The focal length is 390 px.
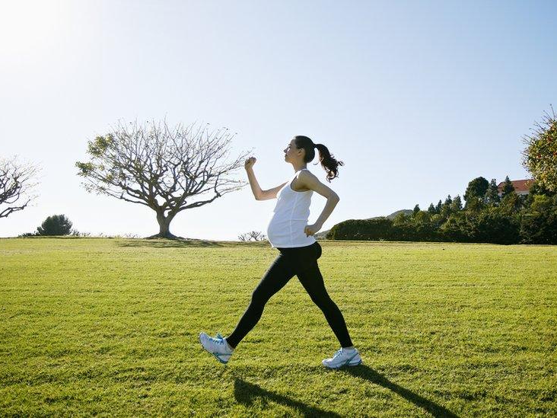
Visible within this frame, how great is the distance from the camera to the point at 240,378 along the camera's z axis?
399 cm

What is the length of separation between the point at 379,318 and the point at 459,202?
7684cm

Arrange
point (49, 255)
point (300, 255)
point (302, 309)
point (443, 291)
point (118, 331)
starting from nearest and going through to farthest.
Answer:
point (300, 255), point (118, 331), point (302, 309), point (443, 291), point (49, 255)

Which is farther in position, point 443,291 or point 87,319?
point 443,291

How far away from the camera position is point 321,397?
359 cm

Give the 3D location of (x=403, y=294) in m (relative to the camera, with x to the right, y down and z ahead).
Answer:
(2.44, 1.66, 7.48)

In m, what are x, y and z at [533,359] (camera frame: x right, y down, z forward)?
(2.88, 1.71, 4.27)

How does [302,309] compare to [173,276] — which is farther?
[173,276]

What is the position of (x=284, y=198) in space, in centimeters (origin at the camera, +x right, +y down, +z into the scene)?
(8, -11, 429)

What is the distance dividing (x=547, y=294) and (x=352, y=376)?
573cm

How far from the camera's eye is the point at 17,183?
5015cm

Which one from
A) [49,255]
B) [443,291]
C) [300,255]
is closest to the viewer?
[300,255]

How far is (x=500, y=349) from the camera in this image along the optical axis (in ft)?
15.1

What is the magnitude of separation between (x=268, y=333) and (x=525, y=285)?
6.36 metres

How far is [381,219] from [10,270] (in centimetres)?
2920

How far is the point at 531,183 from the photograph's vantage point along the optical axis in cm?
2979

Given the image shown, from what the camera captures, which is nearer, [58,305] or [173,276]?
[58,305]

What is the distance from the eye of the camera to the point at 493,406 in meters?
3.36

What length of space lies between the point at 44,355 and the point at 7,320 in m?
1.96

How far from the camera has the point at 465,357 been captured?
4.38 m

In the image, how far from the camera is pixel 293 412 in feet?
11.0

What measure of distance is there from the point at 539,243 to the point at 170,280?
36.0 m

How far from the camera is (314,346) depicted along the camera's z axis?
4.79m
